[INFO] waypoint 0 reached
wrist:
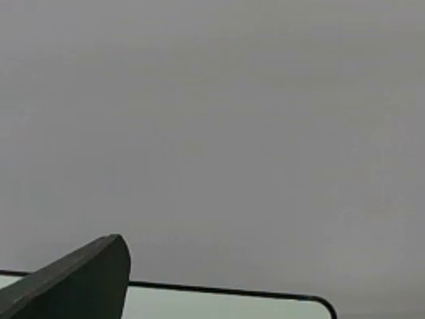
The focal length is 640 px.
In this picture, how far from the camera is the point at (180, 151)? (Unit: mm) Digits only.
815

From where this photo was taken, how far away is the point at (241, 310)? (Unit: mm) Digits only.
648

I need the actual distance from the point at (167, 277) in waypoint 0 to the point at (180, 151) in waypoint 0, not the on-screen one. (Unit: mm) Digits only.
193

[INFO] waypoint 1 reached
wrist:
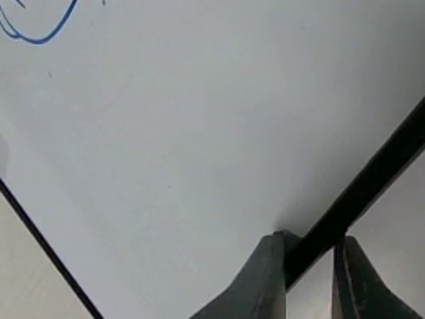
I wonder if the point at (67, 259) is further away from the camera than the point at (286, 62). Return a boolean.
true

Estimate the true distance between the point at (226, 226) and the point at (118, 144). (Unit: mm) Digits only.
46

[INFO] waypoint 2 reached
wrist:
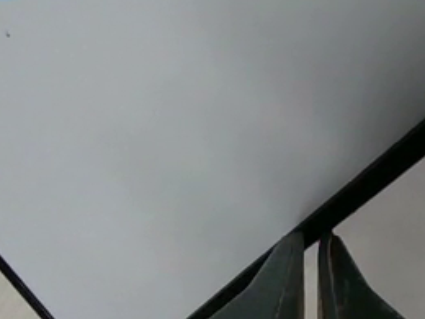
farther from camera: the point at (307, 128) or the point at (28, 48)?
point at (28, 48)

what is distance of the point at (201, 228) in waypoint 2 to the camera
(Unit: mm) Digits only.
170

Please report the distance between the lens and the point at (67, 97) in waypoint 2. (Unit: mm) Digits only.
180

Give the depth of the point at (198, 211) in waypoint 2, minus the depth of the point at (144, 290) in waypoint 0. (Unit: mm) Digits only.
-516

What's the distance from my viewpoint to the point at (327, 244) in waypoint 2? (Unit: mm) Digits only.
135

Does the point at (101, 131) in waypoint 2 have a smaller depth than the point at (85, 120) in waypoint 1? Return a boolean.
true

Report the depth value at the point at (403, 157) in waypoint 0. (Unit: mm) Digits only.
791

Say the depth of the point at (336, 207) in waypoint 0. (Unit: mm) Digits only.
829

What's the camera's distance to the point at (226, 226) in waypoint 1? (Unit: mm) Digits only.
176

